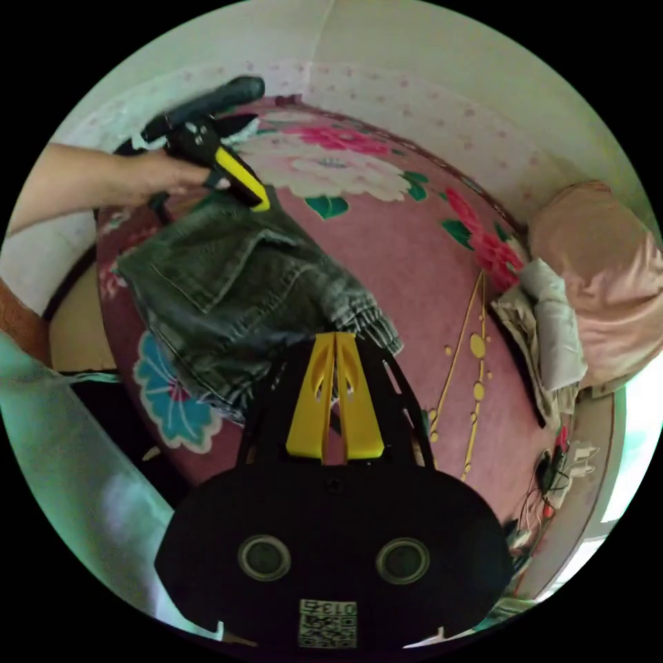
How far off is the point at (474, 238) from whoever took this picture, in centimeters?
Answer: 61.6 cm
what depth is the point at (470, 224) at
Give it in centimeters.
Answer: 66.3 cm
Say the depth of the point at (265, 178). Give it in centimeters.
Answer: 45.6 cm
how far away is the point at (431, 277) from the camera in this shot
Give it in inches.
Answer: 17.6 in
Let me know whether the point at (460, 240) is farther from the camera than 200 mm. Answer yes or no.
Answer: yes
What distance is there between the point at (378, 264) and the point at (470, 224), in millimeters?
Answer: 687 mm
